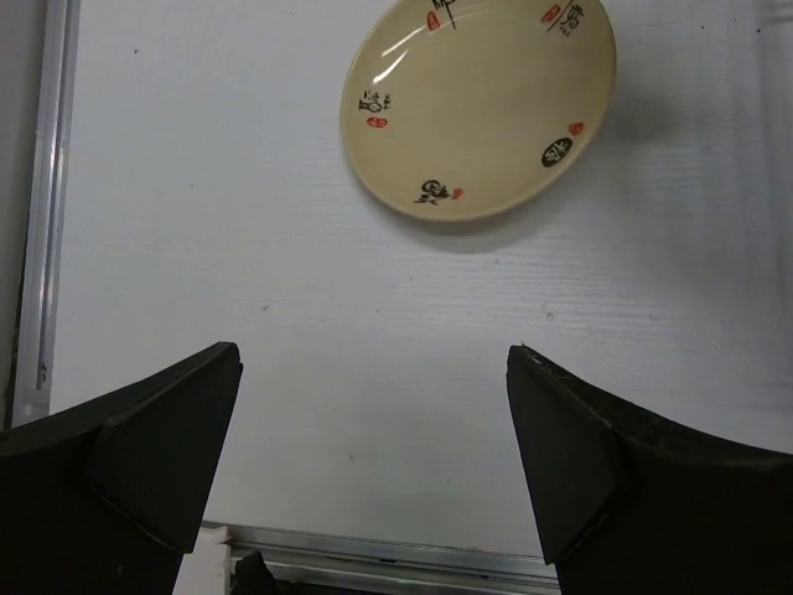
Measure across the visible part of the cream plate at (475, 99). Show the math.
Actual size ≈ 14.9 cm
Opposite edges: (341, 110), (606, 110)
Apparent size = 606 - 341 = 265 px
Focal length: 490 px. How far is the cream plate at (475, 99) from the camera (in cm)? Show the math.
Distance = focal length × actual size / apparent size = 490 × 14.9 / 265 = 27.6 cm
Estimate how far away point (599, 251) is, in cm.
26.8
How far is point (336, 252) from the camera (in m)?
0.30
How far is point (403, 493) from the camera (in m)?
0.28
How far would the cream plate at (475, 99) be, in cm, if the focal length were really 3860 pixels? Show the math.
Distance = focal length × actual size / apparent size = 3860 × 14.9 / 265 = 217.0 cm
